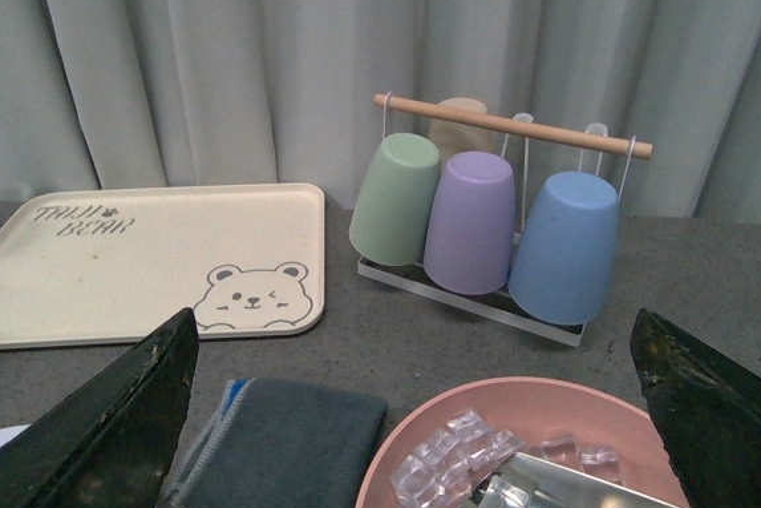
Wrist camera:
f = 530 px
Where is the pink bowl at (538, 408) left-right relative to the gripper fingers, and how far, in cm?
right 10.0 centimetres

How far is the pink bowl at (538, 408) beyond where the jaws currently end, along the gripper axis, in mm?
139 millimetres

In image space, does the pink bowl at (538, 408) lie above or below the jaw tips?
below

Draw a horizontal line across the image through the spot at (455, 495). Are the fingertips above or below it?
above

